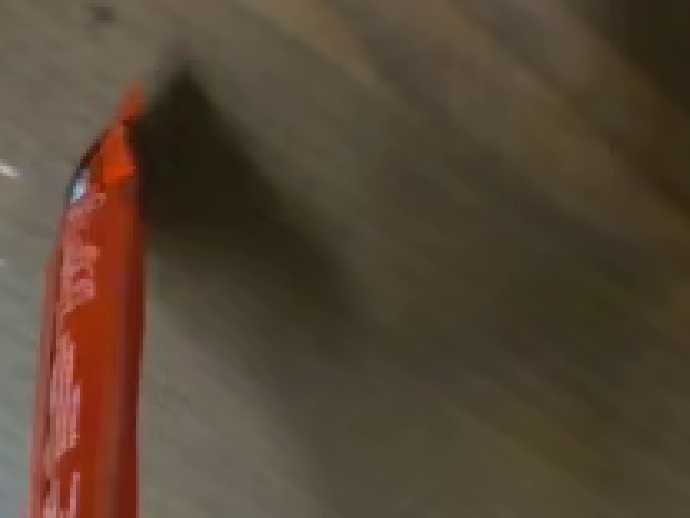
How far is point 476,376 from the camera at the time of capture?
21.8 centimetres

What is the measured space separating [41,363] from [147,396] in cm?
2.8

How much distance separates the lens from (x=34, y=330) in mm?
200

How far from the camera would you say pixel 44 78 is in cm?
20.4

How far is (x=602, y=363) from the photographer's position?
0.731 ft

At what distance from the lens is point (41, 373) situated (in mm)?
181

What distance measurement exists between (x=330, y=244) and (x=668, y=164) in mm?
66

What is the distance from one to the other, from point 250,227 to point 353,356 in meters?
0.032

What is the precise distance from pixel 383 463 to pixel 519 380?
0.030 meters

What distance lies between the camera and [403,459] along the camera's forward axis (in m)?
0.214

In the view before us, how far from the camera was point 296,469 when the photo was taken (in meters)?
0.209

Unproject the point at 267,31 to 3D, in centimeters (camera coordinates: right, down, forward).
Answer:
(-1.6, -4.4, 21.3)

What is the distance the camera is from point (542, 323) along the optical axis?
0.221m

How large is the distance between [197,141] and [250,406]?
0.052m

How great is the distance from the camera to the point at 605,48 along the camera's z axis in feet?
0.745

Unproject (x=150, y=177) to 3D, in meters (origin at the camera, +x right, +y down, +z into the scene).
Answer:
(-0.037, -0.016, 0.207)

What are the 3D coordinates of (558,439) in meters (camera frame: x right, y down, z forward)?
(0.039, 0.035, 0.220)
